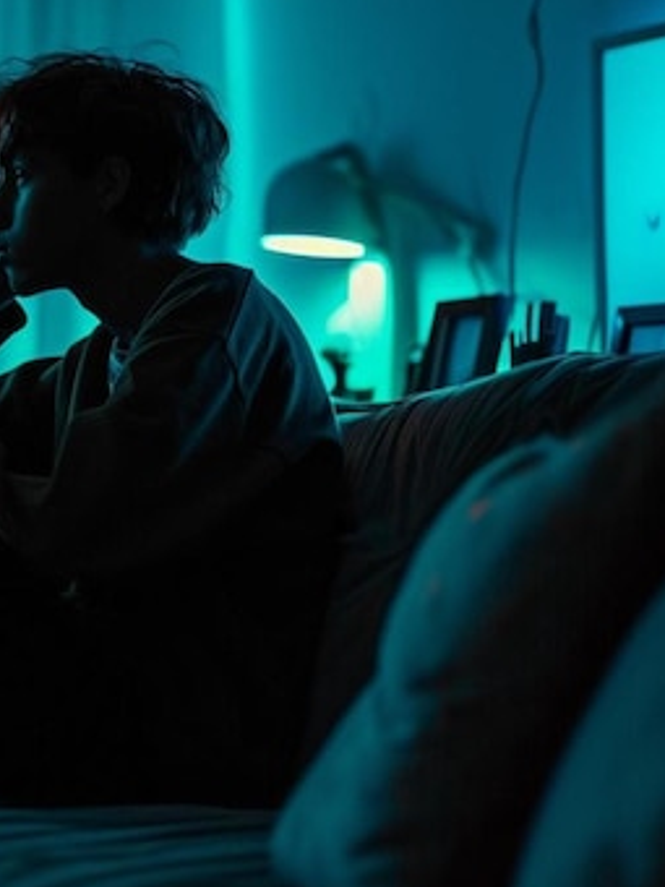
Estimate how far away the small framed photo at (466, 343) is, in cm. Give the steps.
Opposite edges: (410, 391), (508, 297)
True size ≈ 20.7 cm
Apparent size = √((508 − 410)² + (391 − 297)²) = 136 px
Focal length ≈ 2310 px
Distance from the camera = focal length × true size ÷ apparent size = 2310 × 20.7 ÷ 136 = 351.6 cm
